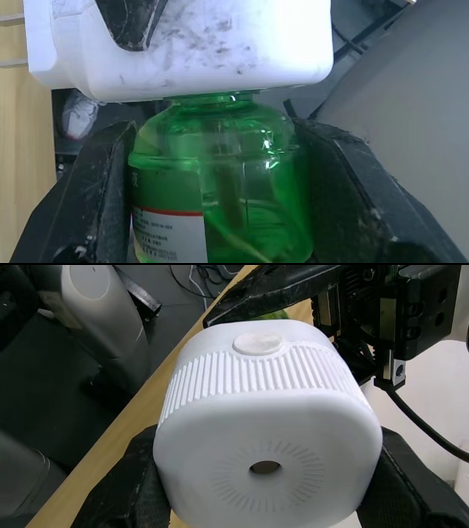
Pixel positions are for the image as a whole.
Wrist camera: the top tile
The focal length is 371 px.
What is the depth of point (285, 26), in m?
0.071
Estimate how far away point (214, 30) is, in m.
0.071
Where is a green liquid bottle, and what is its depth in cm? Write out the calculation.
Pixel: (216, 197)
Endpoints: (132, 200), (302, 181)
Apparent span = √((302 − 132)² + (200 − 181)²) = 171 px
Actual span ≈ 3.6 cm
Distance = focal length × actual span / apparent span = 371 × 3.6 / 171 = 7.8 cm
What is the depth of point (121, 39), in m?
0.067
